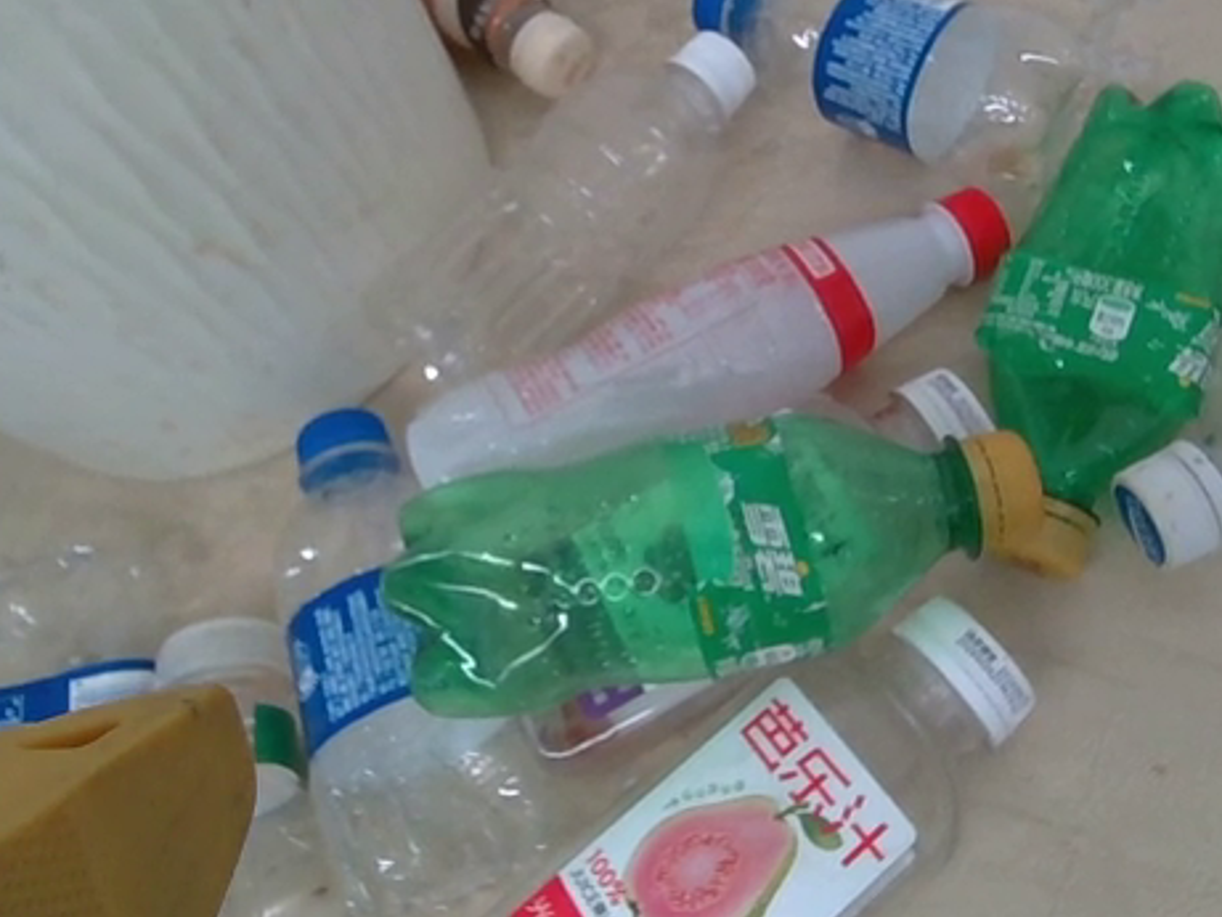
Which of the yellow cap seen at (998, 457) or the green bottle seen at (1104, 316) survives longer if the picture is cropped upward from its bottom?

the green bottle

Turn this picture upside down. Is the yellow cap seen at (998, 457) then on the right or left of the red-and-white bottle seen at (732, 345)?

left

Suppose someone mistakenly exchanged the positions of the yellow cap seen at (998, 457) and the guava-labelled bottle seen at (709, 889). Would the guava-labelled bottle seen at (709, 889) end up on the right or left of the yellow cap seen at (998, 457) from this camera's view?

right

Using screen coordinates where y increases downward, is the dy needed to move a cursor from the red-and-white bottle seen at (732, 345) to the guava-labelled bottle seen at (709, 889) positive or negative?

positive

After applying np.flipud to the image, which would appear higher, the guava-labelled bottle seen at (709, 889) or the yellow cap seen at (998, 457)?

the guava-labelled bottle

